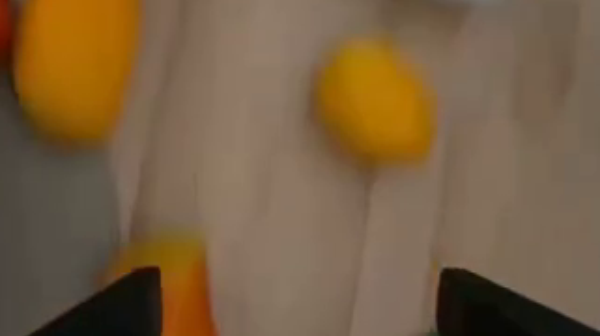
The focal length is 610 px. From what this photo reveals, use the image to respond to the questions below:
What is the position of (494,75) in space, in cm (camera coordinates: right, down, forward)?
(12.8, -6.1, 41.6)

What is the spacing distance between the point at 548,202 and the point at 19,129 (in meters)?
0.34

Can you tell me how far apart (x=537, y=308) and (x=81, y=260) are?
265 millimetres

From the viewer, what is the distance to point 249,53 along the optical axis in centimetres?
35.4

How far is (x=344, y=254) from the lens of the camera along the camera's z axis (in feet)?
1.19

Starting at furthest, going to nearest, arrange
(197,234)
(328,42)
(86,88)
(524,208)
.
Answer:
(524,208) → (328,42) → (197,234) → (86,88)

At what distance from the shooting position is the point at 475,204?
40.1 cm

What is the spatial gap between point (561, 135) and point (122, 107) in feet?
0.97

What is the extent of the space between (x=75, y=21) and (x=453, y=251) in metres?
0.26

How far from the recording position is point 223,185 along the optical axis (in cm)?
34.0

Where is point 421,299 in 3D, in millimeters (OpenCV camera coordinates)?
(75, 82, 380)

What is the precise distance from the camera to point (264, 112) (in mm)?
353

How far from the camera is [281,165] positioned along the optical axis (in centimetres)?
35.4

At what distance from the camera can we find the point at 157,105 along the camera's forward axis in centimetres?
33.1

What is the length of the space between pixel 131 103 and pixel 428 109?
0.536 feet

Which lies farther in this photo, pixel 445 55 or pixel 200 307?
pixel 445 55

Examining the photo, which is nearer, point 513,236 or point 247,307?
point 247,307

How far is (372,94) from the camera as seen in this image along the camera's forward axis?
1.079ft

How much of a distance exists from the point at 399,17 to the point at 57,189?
9.17 inches

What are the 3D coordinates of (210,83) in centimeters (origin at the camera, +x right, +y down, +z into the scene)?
(-5.1, -4.8, 34.3)

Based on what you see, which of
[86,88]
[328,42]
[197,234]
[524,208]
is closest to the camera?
[86,88]

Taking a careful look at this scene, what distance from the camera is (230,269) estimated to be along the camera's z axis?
337 mm
